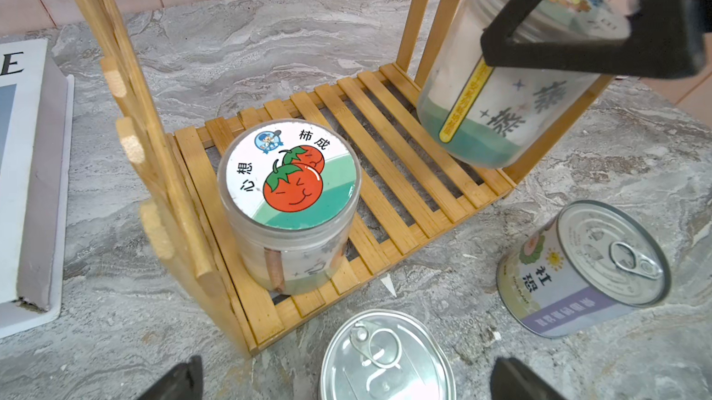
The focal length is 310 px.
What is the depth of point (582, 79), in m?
0.157
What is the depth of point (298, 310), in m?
0.221
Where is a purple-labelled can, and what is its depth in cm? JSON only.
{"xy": [588, 270], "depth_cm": 19.9}
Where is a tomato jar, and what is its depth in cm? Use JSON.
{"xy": [288, 175], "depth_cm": 17.7}
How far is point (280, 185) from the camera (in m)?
0.172
